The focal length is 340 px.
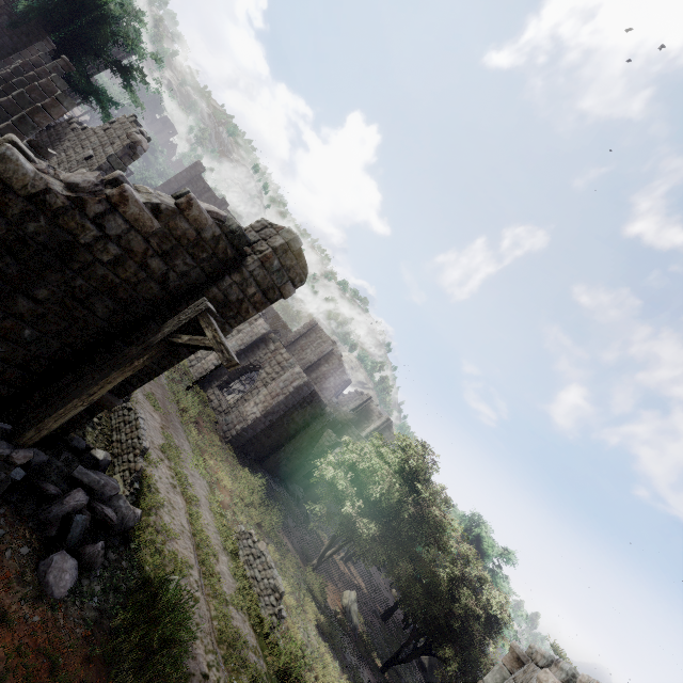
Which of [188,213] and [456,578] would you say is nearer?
[188,213]

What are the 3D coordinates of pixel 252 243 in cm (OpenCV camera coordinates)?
(-203, -222, 777)

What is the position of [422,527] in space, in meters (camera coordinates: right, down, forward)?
(3.66, 8.45, 15.50)

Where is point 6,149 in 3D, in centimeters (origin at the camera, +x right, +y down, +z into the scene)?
(-445, -255, 455)

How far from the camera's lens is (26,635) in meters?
4.86

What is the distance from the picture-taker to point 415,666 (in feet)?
105

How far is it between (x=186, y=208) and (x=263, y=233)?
193 centimetres

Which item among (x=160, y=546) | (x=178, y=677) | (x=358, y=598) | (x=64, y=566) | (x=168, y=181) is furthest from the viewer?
(x=168, y=181)

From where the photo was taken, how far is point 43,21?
22.2 metres

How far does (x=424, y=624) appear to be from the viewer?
741 inches

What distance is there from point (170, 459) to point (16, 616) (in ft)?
24.5

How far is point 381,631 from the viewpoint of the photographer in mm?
25688

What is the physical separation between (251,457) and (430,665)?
1328 inches

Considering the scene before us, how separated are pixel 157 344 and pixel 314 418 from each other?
1892cm

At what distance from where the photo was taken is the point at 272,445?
22703 mm

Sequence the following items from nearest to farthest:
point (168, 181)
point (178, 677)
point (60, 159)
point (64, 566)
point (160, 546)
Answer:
point (64, 566) → point (178, 677) → point (160, 546) → point (60, 159) → point (168, 181)

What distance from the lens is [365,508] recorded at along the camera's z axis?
1675cm

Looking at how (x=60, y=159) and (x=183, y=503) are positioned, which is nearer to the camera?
(x=183, y=503)

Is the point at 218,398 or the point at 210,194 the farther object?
the point at 210,194

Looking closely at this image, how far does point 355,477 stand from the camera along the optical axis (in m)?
18.0

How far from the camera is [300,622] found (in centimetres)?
1312

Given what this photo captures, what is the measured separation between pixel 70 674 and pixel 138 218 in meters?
7.14

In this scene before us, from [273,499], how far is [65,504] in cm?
1526
